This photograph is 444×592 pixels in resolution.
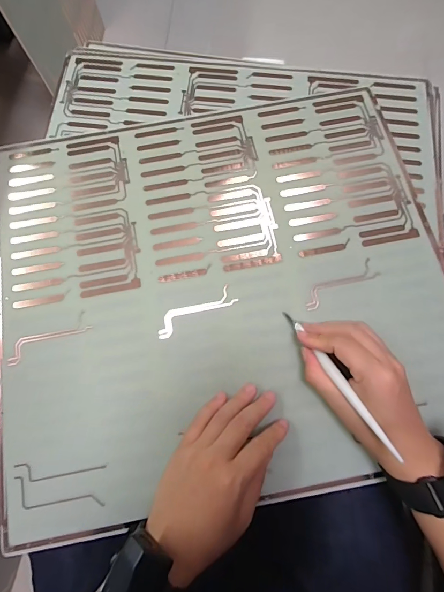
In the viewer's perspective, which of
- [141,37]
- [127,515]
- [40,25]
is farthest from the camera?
[141,37]

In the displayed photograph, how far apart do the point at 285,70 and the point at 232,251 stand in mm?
273

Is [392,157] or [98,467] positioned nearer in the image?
[98,467]

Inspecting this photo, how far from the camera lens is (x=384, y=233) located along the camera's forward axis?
0.395 meters

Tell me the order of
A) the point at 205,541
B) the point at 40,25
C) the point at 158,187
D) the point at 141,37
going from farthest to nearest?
the point at 141,37, the point at 40,25, the point at 158,187, the point at 205,541

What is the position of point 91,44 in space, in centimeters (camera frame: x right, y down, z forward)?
(-18.7, -36.2, 43.1)

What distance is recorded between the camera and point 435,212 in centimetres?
40.9

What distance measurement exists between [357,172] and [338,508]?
367 millimetres

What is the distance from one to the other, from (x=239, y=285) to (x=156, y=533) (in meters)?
0.235

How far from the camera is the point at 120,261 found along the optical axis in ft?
1.194

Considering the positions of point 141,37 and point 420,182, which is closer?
point 420,182

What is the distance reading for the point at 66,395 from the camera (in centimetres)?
33.0

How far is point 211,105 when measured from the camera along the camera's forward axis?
41.8 cm

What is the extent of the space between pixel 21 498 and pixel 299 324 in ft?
1.029

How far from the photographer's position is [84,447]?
326mm

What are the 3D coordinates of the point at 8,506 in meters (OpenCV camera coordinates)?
(-0.199, 0.193, 0.307)

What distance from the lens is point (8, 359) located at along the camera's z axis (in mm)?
330

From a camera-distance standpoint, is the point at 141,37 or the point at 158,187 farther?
the point at 141,37

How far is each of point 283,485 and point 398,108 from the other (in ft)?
1.512

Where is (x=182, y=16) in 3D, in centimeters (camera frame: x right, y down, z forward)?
(-13.9, -96.9, 106.2)

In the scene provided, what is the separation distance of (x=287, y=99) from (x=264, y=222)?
0.587 ft

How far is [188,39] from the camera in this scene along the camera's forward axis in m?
1.052

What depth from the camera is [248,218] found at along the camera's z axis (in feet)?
1.273
